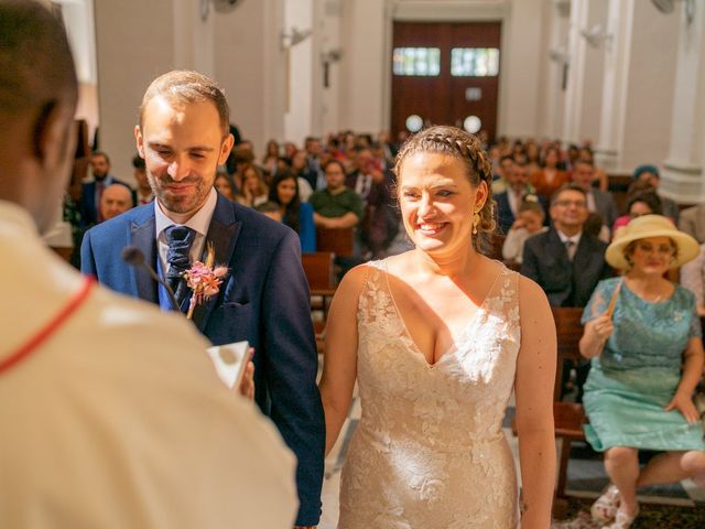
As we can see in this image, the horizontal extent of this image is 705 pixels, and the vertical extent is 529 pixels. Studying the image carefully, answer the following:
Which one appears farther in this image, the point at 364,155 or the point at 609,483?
the point at 364,155

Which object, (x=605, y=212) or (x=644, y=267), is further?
(x=605, y=212)

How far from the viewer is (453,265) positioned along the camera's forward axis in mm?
2246

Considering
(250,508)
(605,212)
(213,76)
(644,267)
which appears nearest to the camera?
(250,508)

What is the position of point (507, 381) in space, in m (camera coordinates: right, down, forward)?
(0.40, 0.31, 2.14)

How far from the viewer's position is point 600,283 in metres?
4.18

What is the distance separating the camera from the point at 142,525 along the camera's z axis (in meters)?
0.75

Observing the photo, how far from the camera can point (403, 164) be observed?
2191 mm

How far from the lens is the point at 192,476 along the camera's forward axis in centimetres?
78

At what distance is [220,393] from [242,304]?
103 cm

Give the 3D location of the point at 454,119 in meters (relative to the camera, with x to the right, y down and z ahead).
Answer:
(3.56, -5.06, 28.78)

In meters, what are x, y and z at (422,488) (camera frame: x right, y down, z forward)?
(0.18, 0.58, 2.11)

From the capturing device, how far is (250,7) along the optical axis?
12.1m

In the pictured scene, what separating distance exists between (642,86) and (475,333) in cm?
1088

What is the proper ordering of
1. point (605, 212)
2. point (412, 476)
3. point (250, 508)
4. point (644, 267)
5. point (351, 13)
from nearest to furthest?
1. point (250, 508)
2. point (412, 476)
3. point (644, 267)
4. point (605, 212)
5. point (351, 13)

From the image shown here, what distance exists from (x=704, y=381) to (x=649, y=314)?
67cm

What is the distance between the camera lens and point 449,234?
2.13m

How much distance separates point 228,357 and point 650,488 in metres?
3.81

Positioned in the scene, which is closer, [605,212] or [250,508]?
[250,508]

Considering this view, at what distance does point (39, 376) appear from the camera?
2.37ft

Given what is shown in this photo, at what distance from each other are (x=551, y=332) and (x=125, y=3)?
6.64 m

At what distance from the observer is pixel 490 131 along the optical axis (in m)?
28.3

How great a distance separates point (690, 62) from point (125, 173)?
611cm
